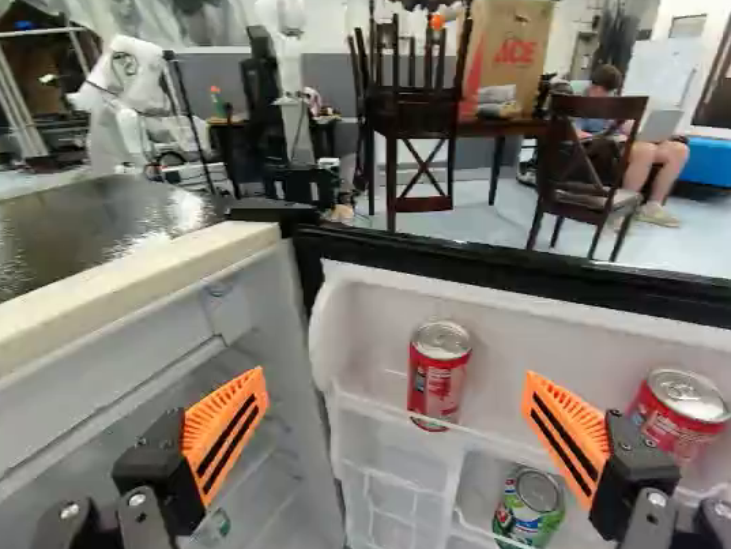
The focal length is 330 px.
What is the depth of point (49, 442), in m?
0.27
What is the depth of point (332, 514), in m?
0.69
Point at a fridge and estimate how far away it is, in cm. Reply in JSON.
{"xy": [184, 312], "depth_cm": 36.1}
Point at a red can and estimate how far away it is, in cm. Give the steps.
Location: (441, 341)
Opposite edges: (427, 414), (446, 321)
Span in the image = sqrt((446 - 427)^2 + (414 - 321)^2) = 95 px
Physical span ≈ 9.0 cm
Distance = focal length * physical span / span in the image = 330 * 9.0 / 95 = 31.3 cm
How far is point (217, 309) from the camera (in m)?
0.40
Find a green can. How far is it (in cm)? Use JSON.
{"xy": [528, 516], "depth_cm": 34.7}
